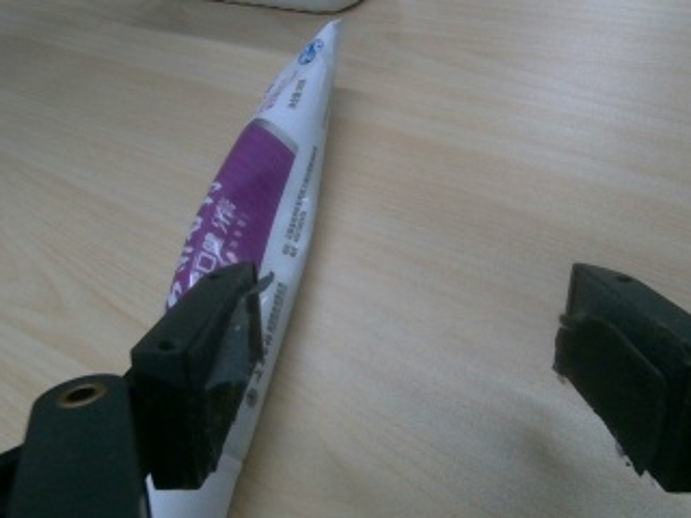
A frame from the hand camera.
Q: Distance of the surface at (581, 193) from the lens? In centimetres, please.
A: 16.1 cm.
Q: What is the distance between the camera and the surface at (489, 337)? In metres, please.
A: 0.139 m.
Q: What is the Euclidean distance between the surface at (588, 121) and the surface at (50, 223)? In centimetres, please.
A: 22.9 cm.
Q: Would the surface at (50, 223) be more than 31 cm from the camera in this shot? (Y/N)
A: N.
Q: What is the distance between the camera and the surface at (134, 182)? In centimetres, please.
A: 21.4 cm.
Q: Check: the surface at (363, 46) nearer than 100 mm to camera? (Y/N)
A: N.
